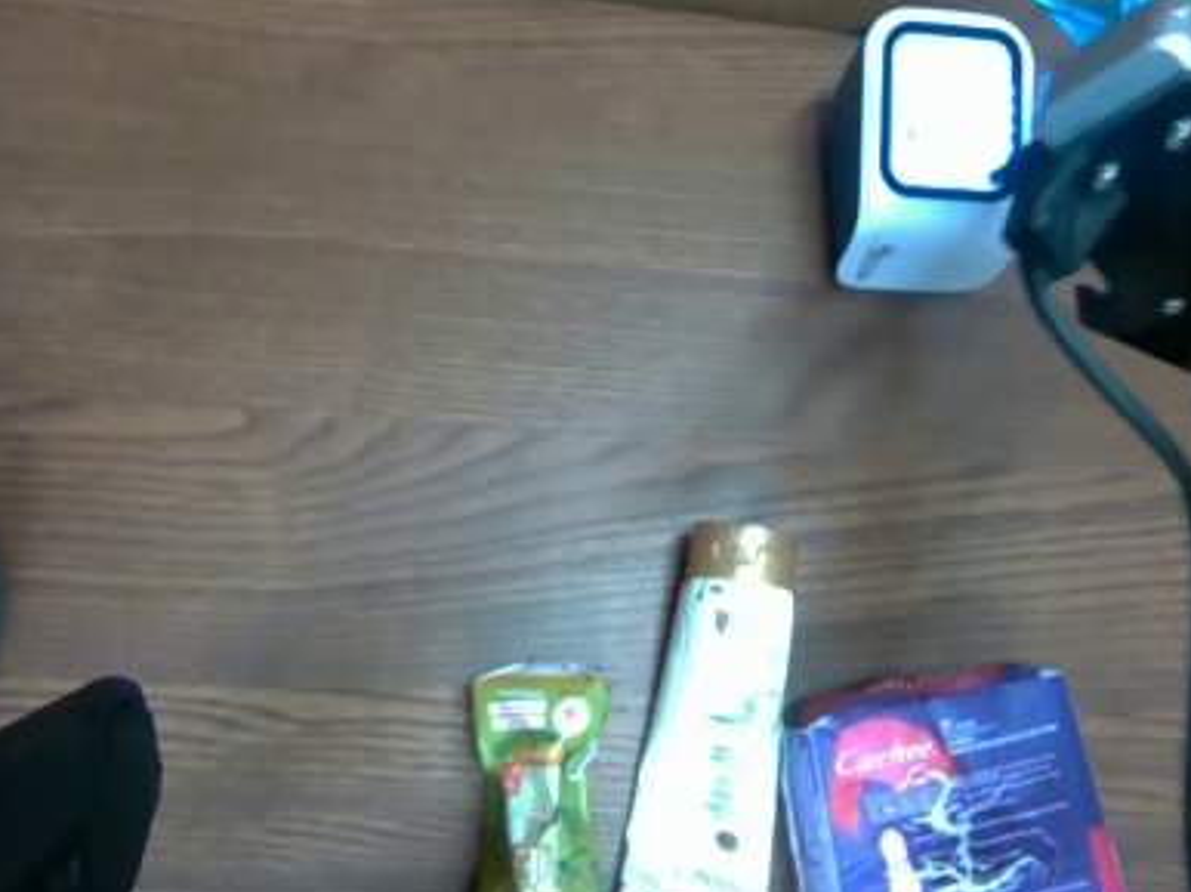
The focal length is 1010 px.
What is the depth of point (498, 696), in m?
0.425
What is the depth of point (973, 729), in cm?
41.3
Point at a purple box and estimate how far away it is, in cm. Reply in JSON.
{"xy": [951, 841], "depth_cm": 39.7}
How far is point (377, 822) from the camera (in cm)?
41.8
